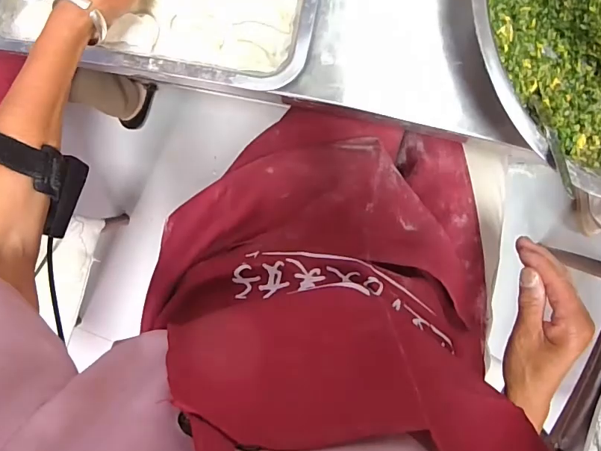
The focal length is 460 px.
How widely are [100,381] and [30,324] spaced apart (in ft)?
0.21

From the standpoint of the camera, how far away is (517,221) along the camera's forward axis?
1044mm

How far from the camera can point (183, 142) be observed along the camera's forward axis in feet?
3.25

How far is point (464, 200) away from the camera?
1.587 feet

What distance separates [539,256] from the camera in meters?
0.33

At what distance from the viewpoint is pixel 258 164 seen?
461 millimetres

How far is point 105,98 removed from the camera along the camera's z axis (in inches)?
31.27

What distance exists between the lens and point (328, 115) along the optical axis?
1.645 feet

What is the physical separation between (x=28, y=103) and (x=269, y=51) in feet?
0.68

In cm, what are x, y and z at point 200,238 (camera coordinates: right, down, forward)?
(-9.7, 1.3, 44.1)

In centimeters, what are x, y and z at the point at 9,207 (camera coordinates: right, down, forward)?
(-18.6, -0.6, 25.5)

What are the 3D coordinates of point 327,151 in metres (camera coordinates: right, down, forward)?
(0.028, -0.074, 0.460)

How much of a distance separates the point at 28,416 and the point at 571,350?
13.49 inches

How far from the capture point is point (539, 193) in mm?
996

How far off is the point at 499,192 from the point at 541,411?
0.859 ft

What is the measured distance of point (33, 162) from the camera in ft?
0.89
